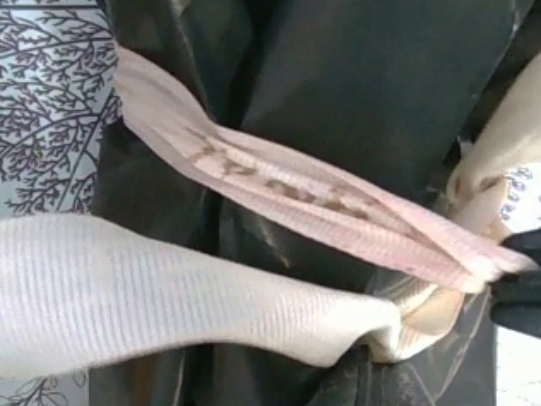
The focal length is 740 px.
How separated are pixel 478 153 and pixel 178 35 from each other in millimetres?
55

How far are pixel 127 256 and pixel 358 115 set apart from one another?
0.039 meters

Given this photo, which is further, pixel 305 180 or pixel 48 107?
pixel 48 107

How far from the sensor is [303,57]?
10.9 centimetres

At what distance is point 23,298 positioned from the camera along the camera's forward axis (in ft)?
0.357

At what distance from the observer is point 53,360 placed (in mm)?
111

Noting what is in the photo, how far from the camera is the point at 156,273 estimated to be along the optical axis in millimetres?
110

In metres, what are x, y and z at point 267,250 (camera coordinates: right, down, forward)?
(0.000, 0.008, 0.120)

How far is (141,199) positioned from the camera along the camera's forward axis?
0.149 metres

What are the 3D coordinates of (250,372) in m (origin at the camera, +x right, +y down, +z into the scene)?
(-0.003, 0.028, 0.123)

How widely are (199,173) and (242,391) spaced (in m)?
0.038

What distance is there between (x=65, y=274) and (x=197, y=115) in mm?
30

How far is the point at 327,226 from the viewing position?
0.107 meters

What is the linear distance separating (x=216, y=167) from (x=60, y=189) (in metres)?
0.078

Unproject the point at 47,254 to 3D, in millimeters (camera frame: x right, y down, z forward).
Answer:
(-31, 8, 109)

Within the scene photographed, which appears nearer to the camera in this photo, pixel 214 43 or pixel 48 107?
pixel 214 43

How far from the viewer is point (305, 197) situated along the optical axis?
0.108 metres

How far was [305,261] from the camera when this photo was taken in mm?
118

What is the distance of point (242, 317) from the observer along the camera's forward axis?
0.111 meters
